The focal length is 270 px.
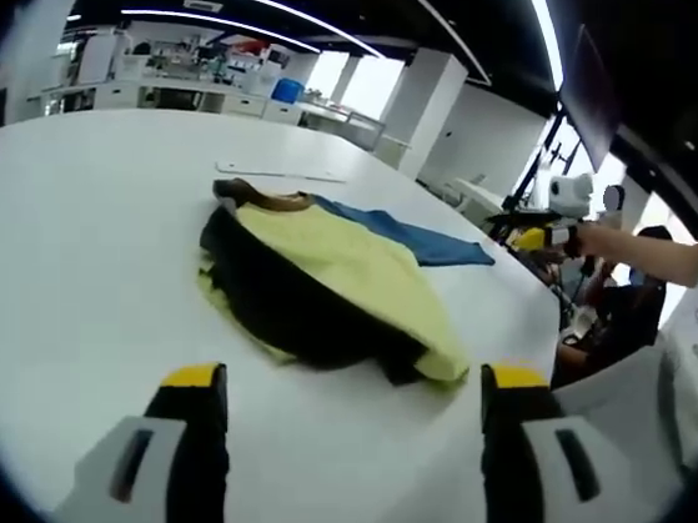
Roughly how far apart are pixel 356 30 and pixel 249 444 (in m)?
6.382

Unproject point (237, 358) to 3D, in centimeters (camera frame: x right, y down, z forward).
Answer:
(-8.0, 7.0, 16.8)

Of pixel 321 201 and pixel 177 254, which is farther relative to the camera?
pixel 321 201

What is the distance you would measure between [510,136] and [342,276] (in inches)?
208.90

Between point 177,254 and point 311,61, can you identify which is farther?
point 311,61

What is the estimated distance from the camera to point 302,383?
174 millimetres

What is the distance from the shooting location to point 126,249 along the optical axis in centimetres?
18.9

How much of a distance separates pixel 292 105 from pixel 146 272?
2504mm

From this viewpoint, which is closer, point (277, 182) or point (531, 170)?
point (277, 182)

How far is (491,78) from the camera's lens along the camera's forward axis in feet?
11.633

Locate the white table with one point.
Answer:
(51, 239)

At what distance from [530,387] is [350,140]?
2.996 m

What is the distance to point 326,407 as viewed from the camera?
16.5 centimetres

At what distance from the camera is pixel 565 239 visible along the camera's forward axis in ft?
0.968

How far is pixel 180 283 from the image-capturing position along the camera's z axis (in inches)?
7.67

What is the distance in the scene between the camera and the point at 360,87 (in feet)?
17.777

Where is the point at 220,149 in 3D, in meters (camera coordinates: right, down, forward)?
(-0.281, -0.243, 0.487)

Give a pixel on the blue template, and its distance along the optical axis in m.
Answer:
(421, 236), 0.497 m

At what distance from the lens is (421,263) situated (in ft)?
1.320
